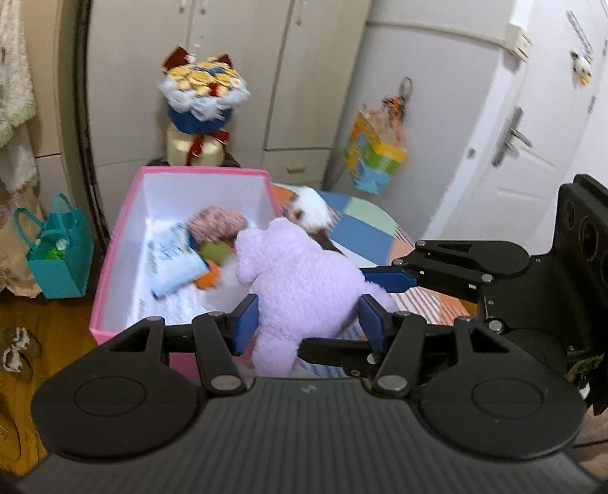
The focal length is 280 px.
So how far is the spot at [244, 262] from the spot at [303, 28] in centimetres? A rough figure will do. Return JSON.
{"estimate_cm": 104}
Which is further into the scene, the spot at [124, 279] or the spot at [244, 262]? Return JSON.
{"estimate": "spot at [124, 279]"}
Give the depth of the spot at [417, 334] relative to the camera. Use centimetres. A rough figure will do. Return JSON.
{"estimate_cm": 9}
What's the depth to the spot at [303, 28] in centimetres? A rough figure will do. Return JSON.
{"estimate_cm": 85}
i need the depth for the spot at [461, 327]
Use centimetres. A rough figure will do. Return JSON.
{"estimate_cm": 8}
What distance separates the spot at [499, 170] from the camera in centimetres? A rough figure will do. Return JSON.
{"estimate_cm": 80}
